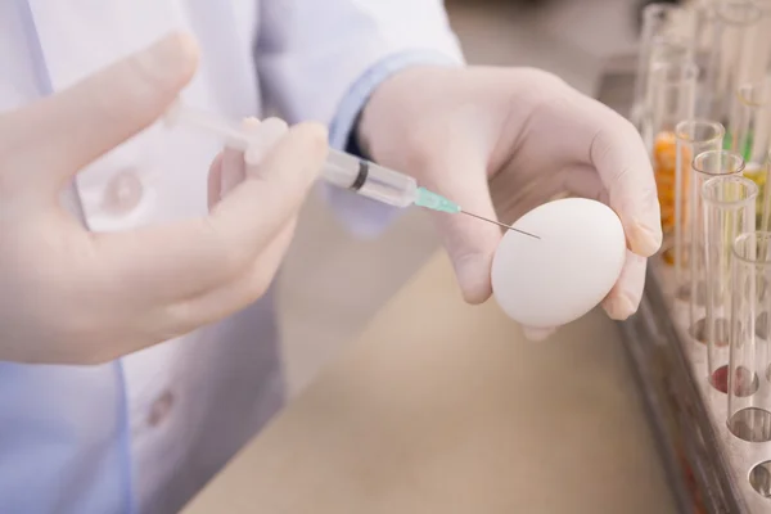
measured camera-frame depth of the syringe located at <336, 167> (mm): 469
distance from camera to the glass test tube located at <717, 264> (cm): 48
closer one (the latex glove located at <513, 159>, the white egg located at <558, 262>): white egg
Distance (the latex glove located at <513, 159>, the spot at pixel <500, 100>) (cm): 3
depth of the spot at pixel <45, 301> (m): 0.41
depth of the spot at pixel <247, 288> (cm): 43
